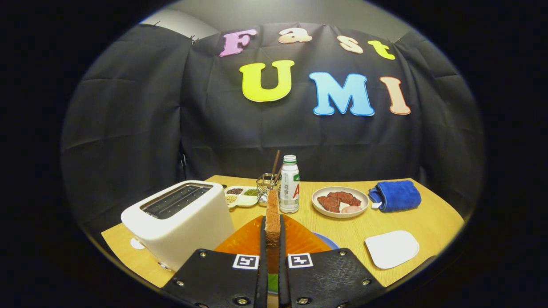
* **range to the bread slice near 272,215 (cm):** 13.0
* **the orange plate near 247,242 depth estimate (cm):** 8.8
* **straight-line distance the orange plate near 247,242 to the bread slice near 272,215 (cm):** 4.7
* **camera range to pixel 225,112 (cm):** 74.2
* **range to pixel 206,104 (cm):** 74.4
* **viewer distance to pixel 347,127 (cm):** 66.6
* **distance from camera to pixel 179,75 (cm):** 67.8
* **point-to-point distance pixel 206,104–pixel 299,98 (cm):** 52.5
